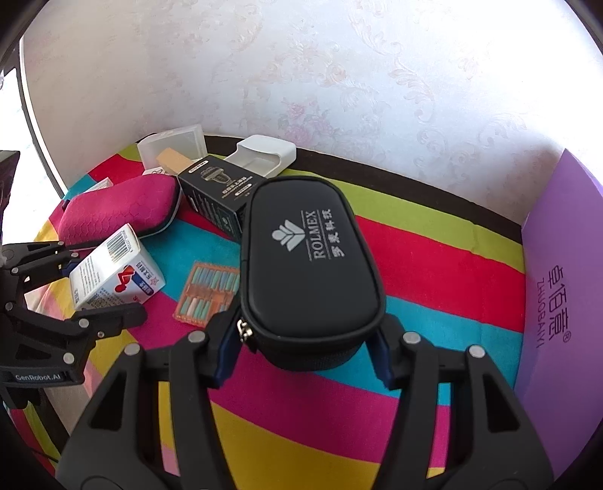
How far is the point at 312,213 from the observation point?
110mm

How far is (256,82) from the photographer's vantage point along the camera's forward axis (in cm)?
24.6

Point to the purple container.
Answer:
[558, 286]

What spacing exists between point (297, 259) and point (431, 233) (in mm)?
142

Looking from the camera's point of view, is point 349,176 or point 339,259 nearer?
point 339,259

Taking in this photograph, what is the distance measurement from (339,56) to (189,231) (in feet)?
0.744

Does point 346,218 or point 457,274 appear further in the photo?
point 457,274

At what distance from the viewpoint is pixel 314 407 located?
0.096 metres

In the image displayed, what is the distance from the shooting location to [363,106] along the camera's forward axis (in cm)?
22.0

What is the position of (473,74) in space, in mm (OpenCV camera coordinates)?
(162, -153, 137)

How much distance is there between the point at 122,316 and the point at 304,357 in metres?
0.114

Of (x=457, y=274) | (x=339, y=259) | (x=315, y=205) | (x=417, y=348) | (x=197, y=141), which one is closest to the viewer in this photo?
(x=417, y=348)

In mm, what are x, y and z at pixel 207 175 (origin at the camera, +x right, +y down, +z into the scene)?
(-76, -45, 163)

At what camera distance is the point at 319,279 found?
0.085 meters

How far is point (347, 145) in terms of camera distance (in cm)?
26.4

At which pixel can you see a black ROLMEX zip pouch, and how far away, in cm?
(305, 264), 9.0 cm

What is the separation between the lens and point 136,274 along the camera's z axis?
0.388 ft

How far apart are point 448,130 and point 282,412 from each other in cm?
27.7

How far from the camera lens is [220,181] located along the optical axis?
157 mm
